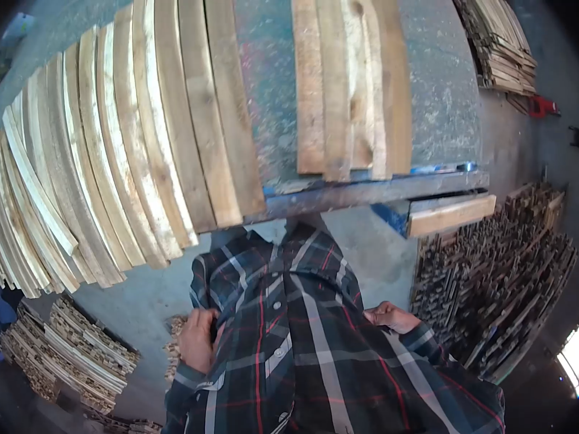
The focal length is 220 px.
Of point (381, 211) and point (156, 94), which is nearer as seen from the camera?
point (156, 94)

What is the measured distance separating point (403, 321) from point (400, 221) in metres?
0.263

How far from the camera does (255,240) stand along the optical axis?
548mm

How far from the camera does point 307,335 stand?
0.221 meters

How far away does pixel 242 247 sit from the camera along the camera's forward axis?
0.541 m

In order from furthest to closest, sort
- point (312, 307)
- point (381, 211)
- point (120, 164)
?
point (381, 211) > point (120, 164) > point (312, 307)

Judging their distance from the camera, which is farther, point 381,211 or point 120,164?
point 381,211

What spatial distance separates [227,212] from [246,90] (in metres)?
0.216

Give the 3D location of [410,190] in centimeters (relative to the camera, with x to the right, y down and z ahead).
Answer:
(26.9, -6.1, 44.3)

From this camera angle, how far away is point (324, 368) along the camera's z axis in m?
0.174

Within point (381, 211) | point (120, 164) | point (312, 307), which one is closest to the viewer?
point (312, 307)

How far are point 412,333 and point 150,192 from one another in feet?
1.785

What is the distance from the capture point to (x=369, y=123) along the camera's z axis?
0.353m

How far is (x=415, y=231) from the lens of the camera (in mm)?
483

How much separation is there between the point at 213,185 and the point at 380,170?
0.300 m

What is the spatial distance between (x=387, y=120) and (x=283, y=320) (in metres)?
0.374

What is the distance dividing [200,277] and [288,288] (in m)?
0.244

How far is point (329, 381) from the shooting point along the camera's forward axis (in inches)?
6.21

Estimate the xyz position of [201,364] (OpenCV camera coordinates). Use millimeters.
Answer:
(-137, 233, 275)

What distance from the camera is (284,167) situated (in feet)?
1.263

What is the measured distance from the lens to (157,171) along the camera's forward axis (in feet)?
1.086

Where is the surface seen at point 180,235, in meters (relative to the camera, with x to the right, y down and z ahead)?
(-0.202, 0.033, 0.380)
